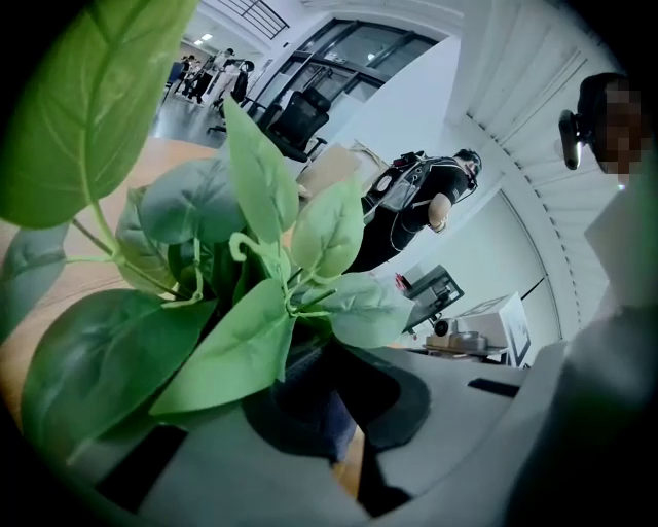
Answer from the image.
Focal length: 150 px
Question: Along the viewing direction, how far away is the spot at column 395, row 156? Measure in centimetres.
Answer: Roughly 197.3 cm.

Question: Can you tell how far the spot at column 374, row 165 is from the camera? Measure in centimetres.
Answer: Roughly 207.0 cm.

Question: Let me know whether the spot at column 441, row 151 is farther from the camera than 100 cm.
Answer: Yep.

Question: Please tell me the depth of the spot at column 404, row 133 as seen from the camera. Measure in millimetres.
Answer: Roughly 1840 mm.

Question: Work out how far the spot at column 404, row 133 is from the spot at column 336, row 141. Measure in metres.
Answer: Roughly 1.118 m.

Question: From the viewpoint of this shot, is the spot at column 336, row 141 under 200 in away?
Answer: Yep.

